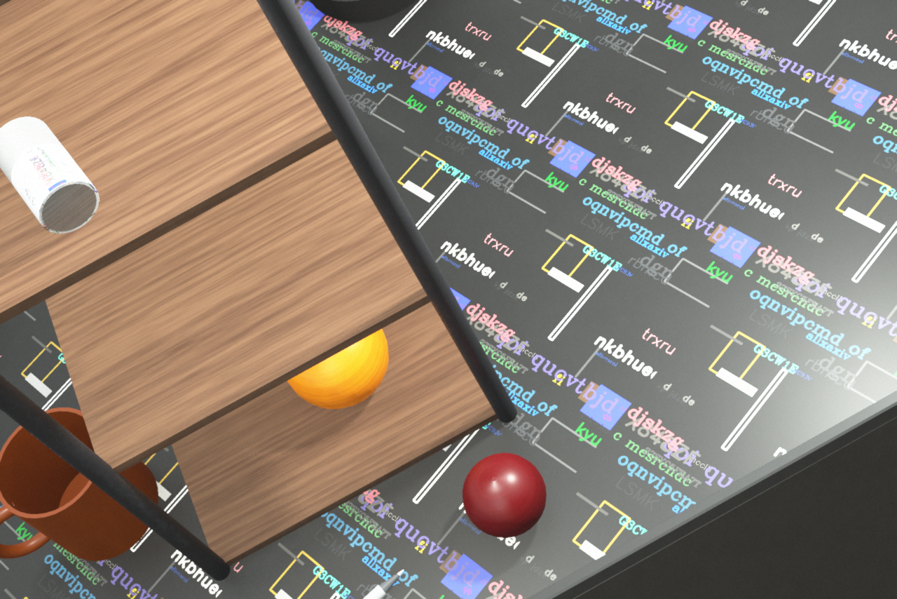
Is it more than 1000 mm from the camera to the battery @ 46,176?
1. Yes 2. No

2

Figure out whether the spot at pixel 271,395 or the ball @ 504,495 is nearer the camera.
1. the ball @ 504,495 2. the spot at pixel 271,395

1

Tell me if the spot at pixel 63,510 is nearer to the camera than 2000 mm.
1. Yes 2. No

1

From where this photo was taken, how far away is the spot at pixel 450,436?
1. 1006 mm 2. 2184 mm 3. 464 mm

1

